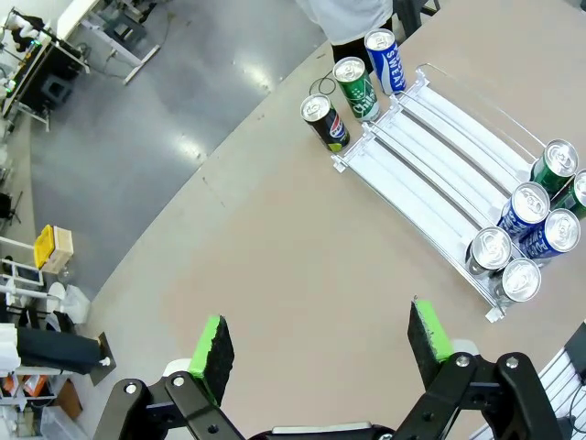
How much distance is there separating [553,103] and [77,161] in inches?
136.84

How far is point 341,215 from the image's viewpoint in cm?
56.2

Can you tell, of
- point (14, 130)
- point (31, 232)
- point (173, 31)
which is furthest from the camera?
point (14, 130)

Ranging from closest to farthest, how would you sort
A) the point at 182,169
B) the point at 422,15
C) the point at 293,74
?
the point at 422,15
the point at 293,74
the point at 182,169

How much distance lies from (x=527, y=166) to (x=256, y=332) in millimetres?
551

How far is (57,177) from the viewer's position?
2.88 meters

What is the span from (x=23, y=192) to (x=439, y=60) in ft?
15.40

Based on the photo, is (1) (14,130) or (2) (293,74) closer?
(2) (293,74)

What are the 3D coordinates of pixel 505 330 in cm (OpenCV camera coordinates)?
(32.1, 16.0, 40.9)

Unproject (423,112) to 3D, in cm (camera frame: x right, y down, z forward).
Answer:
(23.4, -19.9, 53.9)

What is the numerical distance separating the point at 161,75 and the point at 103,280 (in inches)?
68.20

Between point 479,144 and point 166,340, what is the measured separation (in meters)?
1.84

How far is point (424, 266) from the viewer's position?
48.6cm

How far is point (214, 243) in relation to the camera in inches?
26.01

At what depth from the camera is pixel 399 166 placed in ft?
1.75

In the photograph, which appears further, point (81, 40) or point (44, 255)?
point (81, 40)

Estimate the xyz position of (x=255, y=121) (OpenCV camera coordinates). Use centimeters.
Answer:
(-22.0, -60.4, 189.0)

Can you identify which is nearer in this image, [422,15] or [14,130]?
[422,15]

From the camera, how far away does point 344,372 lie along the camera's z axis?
1.625 feet

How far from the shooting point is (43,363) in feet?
4.74

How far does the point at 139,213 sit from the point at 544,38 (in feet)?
7.54

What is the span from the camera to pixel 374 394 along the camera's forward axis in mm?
467

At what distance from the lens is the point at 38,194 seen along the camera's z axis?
302.1 cm
